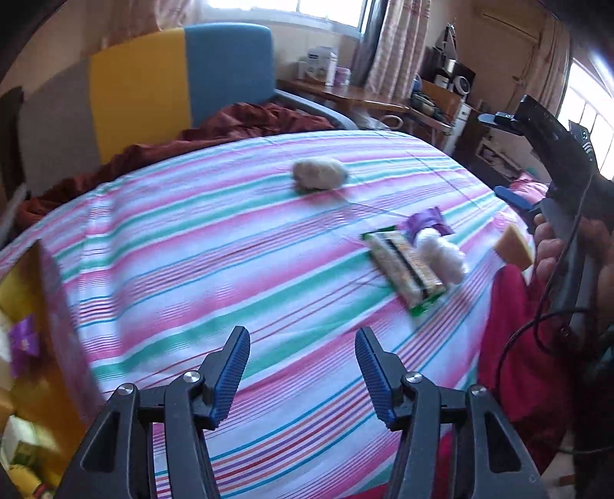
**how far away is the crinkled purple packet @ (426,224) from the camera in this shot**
Close to 26.2 centimeters.

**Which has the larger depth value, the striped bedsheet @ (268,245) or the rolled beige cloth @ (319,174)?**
The rolled beige cloth is farther.

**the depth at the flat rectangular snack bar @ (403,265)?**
22.5 centimeters from the camera.

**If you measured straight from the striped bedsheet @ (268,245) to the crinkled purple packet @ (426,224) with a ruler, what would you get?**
It's about 19.3 centimeters.

